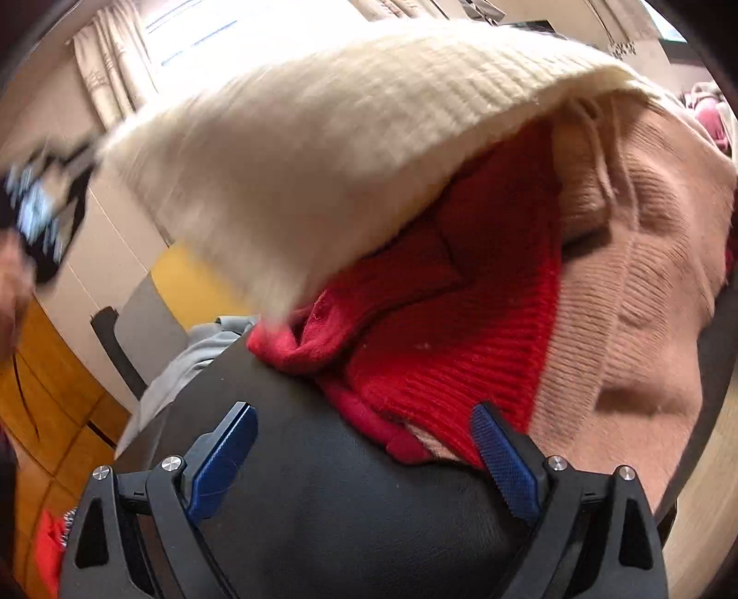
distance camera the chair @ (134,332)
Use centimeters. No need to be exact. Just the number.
83
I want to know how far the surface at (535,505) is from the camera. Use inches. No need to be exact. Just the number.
2
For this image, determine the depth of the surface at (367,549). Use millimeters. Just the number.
101
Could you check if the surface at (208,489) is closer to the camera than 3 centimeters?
No
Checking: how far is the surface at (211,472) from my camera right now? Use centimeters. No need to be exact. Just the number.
7
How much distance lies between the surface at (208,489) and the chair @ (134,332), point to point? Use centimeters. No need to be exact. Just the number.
114
